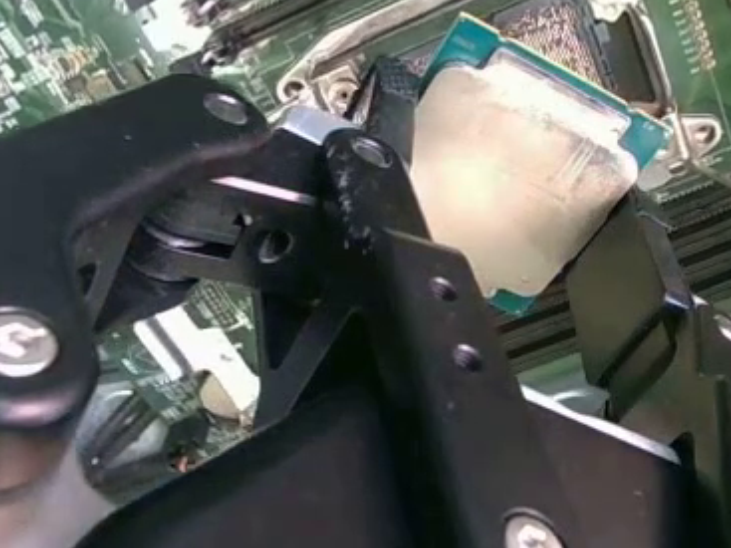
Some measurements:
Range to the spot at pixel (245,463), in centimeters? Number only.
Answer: 6.8
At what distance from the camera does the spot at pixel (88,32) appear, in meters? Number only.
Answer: 0.201
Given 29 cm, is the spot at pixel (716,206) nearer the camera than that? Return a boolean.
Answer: true
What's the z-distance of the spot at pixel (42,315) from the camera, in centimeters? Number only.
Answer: 6.7
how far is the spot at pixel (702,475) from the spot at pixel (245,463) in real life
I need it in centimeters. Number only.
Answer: 5.1
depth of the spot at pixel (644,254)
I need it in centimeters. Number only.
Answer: 13.1
